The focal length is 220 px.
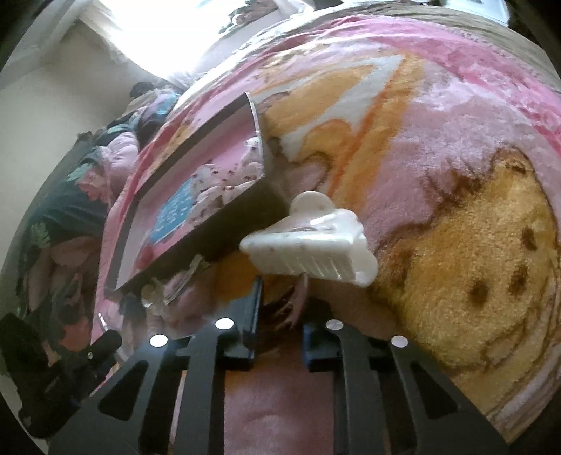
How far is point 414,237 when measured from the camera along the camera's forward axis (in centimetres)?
9.9

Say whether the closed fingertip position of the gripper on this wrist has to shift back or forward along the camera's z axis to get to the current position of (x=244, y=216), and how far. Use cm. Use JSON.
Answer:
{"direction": "forward", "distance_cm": 2.0}

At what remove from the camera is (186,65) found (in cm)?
184.4

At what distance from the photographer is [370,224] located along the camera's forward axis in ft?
0.392

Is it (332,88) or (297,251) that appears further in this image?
(332,88)

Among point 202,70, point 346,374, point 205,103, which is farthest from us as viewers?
point 202,70

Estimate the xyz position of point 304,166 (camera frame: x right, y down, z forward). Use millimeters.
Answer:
(22, -55, 179)

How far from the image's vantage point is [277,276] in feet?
0.445

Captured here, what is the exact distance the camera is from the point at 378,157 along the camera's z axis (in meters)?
0.138

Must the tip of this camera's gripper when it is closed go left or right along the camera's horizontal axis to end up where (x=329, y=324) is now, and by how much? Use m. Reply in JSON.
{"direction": "right", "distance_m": 0.019}

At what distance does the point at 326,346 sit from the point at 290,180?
0.139 meters

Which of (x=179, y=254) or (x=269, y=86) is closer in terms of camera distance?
(x=179, y=254)

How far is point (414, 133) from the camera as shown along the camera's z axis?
0.127 meters

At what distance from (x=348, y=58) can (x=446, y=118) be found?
0.217m

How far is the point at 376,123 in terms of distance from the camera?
153 mm

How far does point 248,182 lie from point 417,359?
0.133 meters

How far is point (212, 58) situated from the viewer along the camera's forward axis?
6.224ft

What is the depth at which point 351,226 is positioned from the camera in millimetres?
94

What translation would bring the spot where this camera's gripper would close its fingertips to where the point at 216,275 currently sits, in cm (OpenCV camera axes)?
(-5.2, 0.1, 4.1)

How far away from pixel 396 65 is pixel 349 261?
26.1cm

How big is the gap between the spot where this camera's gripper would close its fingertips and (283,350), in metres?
0.038

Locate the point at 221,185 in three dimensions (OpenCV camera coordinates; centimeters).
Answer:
(-4.3, -3.4, 15.7)

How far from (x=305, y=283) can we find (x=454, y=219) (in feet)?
0.291

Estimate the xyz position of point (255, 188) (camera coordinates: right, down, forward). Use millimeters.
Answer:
(-14, -26, 134)

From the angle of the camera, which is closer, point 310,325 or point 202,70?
point 310,325

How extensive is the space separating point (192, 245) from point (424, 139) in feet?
0.641

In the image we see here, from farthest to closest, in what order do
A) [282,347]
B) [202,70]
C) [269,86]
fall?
1. [202,70]
2. [269,86]
3. [282,347]
